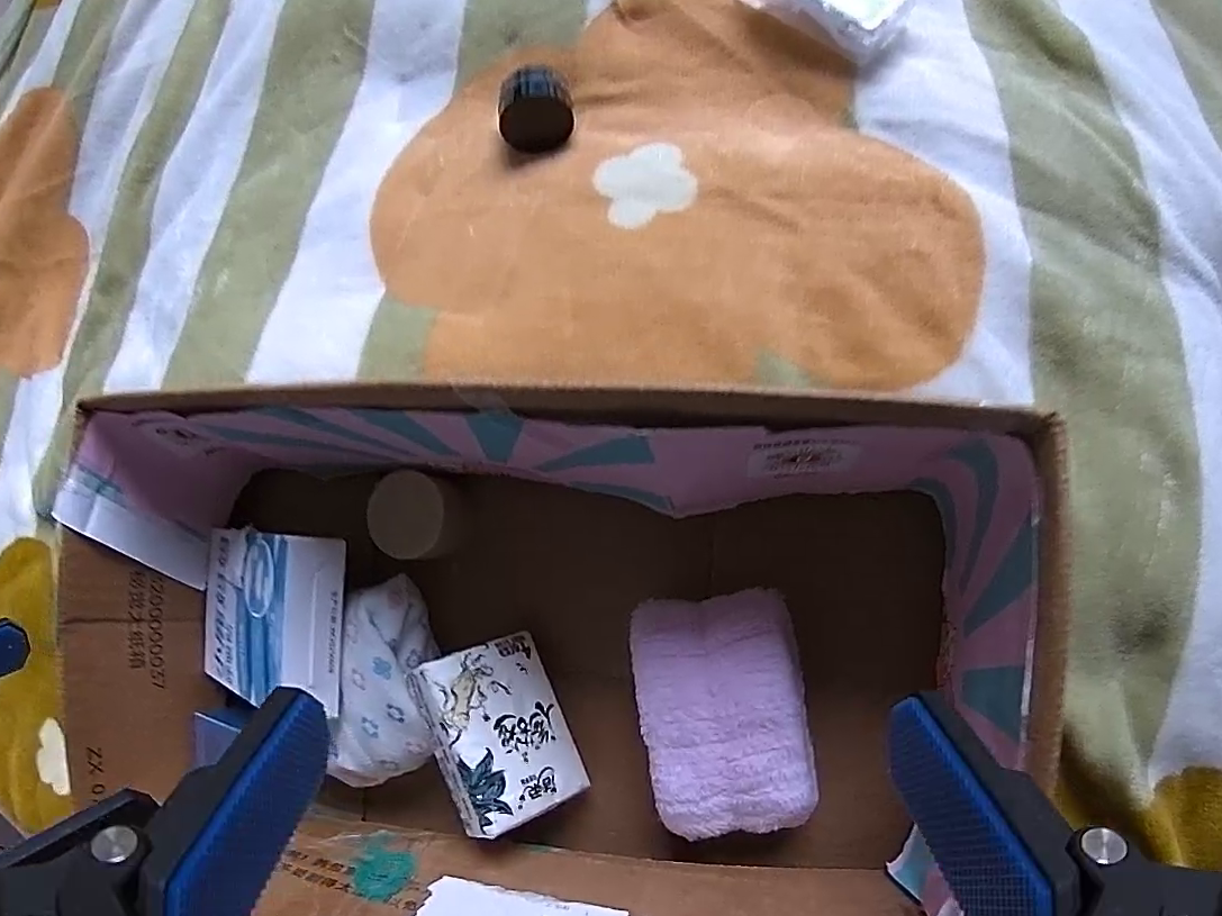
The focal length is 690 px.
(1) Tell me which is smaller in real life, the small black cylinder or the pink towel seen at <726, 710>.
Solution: the small black cylinder
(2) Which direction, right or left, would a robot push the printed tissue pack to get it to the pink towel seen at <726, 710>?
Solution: right
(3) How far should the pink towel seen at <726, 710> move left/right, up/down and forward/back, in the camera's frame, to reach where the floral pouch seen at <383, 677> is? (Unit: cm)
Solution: left 11.0 centimetres, then up 0.3 centimetres, then forward 2.4 centimetres
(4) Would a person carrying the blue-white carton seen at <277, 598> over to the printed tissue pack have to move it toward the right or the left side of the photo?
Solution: right
